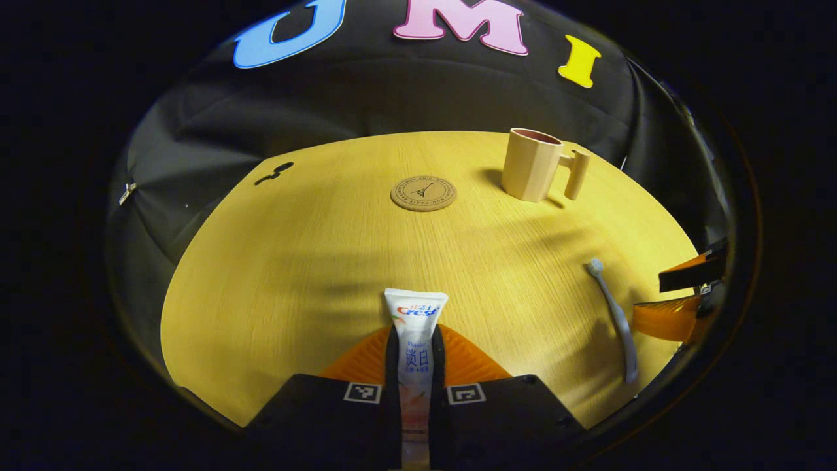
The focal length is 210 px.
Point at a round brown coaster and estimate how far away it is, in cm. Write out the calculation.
Pixel: (422, 193)
Opposite edges: (390, 193), (456, 193)
Apparent span = 456 - 390 = 66 px
True span ≈ 8.7 cm
Distance = focal length × true span / apparent span = 210 × 8.7 / 66 = 27.7 cm
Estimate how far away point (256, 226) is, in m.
0.237
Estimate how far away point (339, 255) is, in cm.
19.6
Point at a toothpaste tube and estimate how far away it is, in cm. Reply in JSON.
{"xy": [416, 306], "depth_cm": 13.9}
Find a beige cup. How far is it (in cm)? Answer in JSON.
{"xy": [536, 156], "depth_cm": 20.2}
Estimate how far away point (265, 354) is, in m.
0.114
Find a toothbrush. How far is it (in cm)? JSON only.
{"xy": [594, 267], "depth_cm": 16.2}
